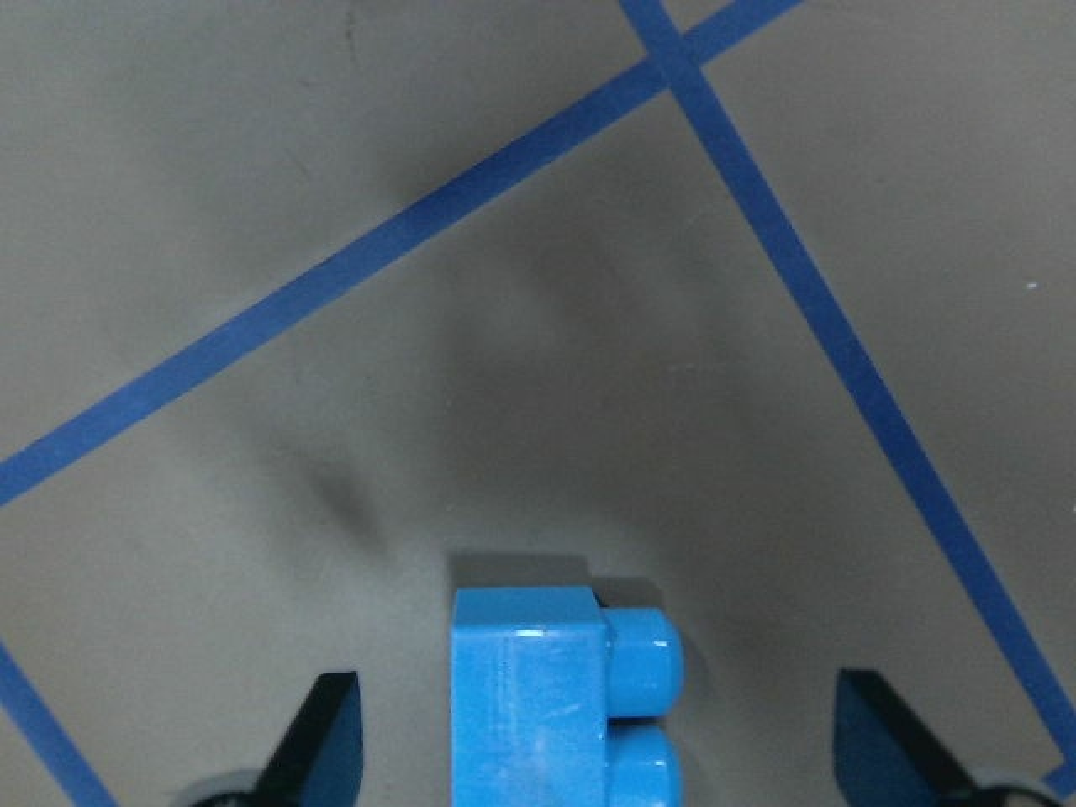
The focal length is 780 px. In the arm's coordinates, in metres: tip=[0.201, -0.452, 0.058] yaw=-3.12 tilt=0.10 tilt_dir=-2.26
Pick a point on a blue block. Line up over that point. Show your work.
Blue block: at (550, 664)
Spot straight below the gripper: (589, 644)
Error right in the picture: about -0.009 m
Error up in the picture: about -0.004 m
Picture right, in the arm's axes = (cos(yaw), sin(yaw)) = (cos(-3.12), sin(-3.12)) = (-1.000, -0.022)
Picture up, in the arm's axes = (-sin(yaw), cos(yaw)) = (0.022, -1.000)
Move = error right * picture right + error up * picture up = -0.009 * (-1.000, -0.022) + (-0.004) * (0.022, -1.000) = (0.009, 0.004) m
Target = tip + move = (0.201, -0.452) + (0.009, 0.004) = (0.210, -0.448) m
Length of the move = sqrt(0.009^2 + 0.004^2) = 0.010 m
Lined up to begin with (within 0.02 m)? 0.010 < 0.02, so yes
